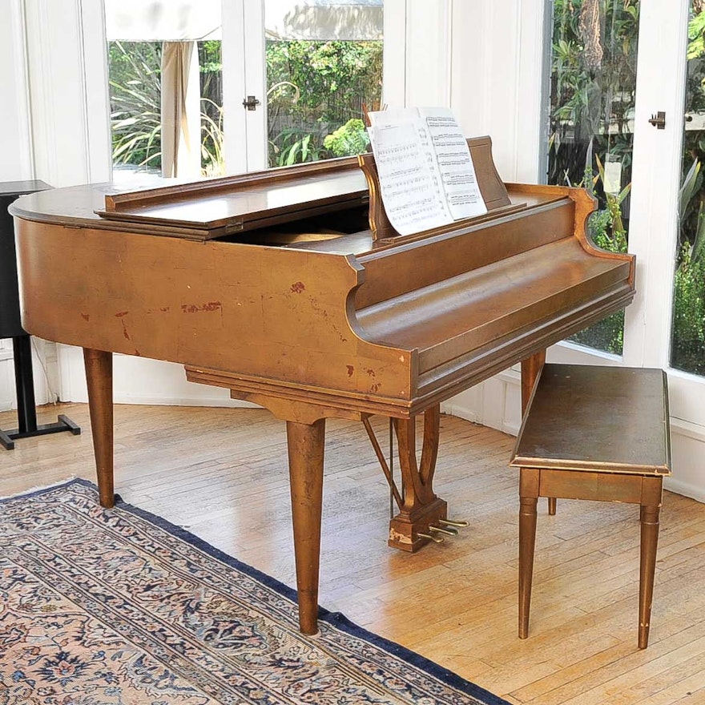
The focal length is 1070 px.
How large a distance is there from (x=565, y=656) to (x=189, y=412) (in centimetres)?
228

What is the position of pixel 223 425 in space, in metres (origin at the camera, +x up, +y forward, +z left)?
(-0.29, 4.22, 0.51)

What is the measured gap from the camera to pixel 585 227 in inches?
130

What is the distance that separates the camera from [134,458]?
386cm

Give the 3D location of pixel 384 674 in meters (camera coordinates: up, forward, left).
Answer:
(-0.73, 2.42, -0.07)

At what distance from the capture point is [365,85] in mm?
4246

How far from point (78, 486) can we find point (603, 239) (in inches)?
77.8

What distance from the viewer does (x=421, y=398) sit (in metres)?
2.22

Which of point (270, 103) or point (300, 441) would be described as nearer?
point (300, 441)

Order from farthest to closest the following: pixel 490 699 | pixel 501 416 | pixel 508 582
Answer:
pixel 501 416 → pixel 508 582 → pixel 490 699

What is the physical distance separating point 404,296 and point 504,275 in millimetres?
413

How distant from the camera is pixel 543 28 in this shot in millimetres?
3750

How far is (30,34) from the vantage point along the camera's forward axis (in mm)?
4160

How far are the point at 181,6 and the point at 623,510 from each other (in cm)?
252

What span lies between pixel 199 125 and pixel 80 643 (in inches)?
92.5

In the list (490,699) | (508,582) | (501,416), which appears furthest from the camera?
(501,416)

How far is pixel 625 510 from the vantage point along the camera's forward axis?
3354mm

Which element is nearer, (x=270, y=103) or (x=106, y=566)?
(x=106, y=566)

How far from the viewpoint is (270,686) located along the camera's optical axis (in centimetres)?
238

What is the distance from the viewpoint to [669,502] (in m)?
3.42

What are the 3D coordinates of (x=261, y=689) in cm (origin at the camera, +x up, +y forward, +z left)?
(-74, 236, 20)

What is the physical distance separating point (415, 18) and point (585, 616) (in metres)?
2.41

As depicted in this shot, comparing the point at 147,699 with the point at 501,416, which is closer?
the point at 147,699
